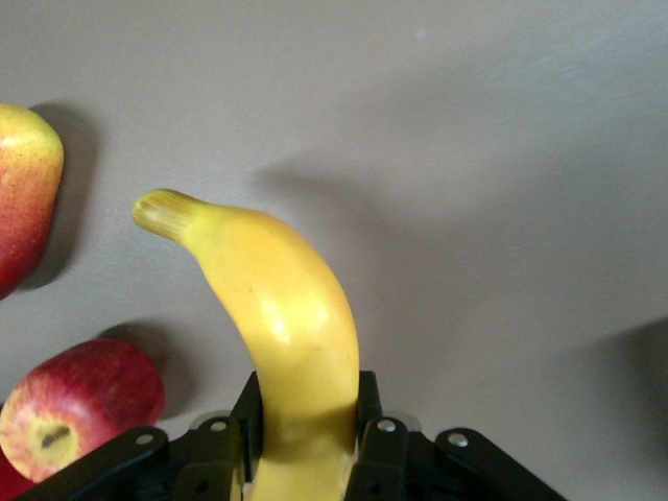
Guess how far the point at x=325, y=151 is from the lens.
Approximately 221 mm.
Locate a streaked red apple with one point.
x=78, y=412
Range to the red-yellow mango?
Approximately 197 mm.
Where in the image do you see a yellow banana, and how far from the camera (in mm)?
x=276, y=304, 131 mm
Not the pixel distance, the real one: how far is the point at x=624, y=306 from the point at x=557, y=249?
Approximately 52 mm.
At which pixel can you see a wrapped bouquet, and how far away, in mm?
No wrapped bouquet in view, so I can't say.
